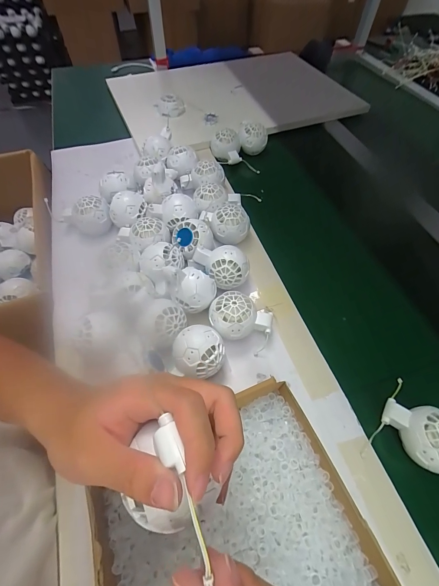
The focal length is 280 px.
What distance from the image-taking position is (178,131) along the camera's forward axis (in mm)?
672

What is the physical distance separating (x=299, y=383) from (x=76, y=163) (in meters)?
0.601

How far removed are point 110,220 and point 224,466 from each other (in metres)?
0.439

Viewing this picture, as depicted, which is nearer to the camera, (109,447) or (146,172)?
(109,447)

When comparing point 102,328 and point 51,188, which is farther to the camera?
point 51,188

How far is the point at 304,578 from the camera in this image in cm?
23.5

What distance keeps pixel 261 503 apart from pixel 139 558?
0.115 meters

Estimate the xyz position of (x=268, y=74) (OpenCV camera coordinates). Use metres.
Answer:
(0.131, -0.585, 0.759)

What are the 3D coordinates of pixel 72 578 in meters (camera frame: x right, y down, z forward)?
(-0.141, 0.273, 0.270)

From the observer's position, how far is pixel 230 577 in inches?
4.62

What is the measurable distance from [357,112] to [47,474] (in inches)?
36.06

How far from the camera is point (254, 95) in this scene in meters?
0.784

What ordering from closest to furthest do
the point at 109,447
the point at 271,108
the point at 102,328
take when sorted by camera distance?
the point at 109,447
the point at 102,328
the point at 271,108

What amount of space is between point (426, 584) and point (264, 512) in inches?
6.16

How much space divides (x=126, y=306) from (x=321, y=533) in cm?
29.6

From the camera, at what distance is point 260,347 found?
0.376 metres

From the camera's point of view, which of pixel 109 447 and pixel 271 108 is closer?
pixel 109 447

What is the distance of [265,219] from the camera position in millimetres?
603

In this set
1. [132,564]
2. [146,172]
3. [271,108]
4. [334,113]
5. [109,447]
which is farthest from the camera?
[271,108]

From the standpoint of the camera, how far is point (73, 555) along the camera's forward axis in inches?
11.15

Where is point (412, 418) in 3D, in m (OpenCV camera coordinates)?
(0.209, 0.135, 0.306)

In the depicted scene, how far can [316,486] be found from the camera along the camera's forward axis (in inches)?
10.26

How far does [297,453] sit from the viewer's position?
273 mm
